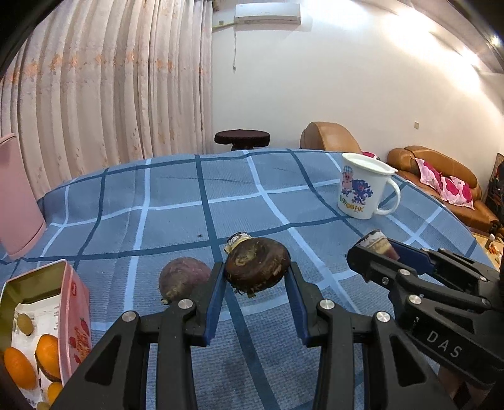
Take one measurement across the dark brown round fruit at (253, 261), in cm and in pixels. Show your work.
True size ~ 3.7 cm
Endpoints: (238, 292), (266, 237)
Size in the image = sqrt((266 - 238)**2 + (292 - 237)**2) = 62 px
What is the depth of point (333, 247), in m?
0.236
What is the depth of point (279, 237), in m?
0.249
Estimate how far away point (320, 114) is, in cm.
207.2
